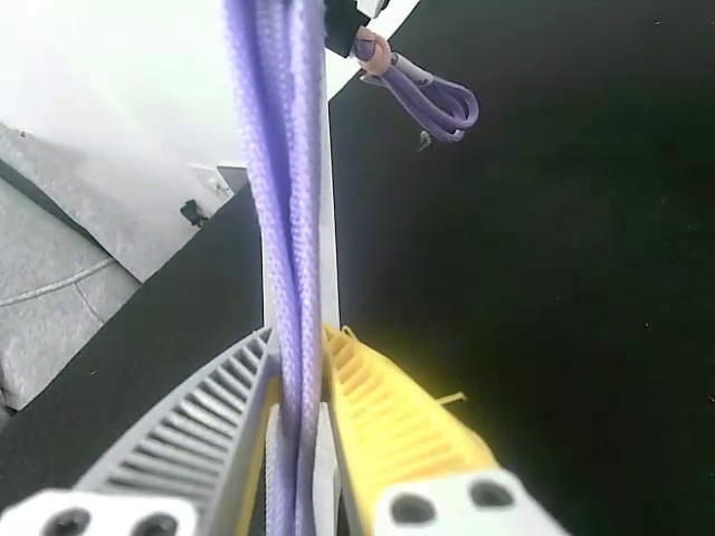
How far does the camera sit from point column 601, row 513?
20.0 centimeters
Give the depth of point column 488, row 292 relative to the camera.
30.9 centimeters
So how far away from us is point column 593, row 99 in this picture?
39.3 centimeters
